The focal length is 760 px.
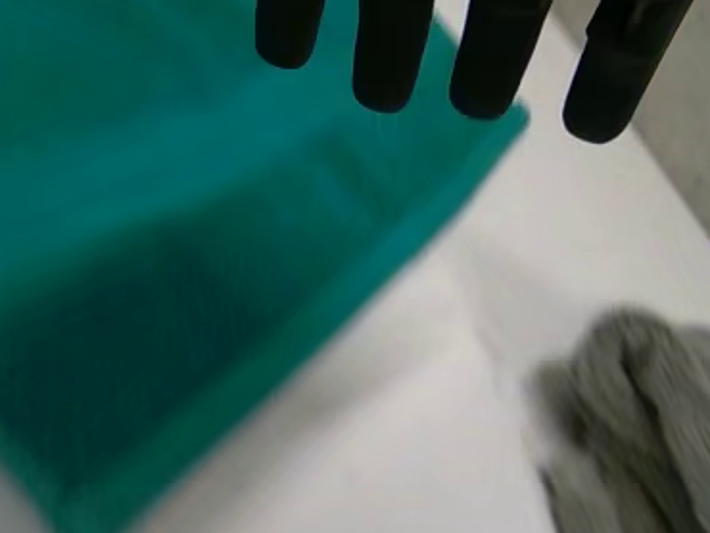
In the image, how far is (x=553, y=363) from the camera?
370 millimetres

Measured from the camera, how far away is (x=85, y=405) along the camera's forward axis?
0.196 m

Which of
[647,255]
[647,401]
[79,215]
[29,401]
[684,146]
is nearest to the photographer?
[29,401]

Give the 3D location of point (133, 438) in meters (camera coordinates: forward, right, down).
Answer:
(0.199, -0.061, 0.047)

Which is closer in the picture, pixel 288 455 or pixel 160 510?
pixel 160 510

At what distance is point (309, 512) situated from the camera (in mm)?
229

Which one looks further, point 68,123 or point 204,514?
point 68,123

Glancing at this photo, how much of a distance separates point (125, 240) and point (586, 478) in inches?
7.98

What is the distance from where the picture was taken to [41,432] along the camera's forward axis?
184 mm

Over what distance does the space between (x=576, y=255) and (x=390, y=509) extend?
24.6cm

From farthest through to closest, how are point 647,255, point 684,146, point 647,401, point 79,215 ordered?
point 684,146
point 647,255
point 647,401
point 79,215

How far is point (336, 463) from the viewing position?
24.7 centimetres

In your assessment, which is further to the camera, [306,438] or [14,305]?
[306,438]

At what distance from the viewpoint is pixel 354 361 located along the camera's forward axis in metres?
0.279

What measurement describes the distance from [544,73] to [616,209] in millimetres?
119

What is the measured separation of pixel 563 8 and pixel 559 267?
335 millimetres

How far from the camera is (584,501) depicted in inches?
11.85

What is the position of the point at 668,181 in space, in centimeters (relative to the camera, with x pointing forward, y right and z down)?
(66.2, 25.6, -6.9)

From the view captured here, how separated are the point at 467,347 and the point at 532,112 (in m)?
0.248

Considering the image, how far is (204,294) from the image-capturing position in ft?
0.783

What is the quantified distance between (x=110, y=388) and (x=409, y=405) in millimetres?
123

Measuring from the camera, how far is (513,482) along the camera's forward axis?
0.302m

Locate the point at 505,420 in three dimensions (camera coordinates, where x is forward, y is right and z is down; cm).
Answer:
(32.1, 6.2, 6.5)
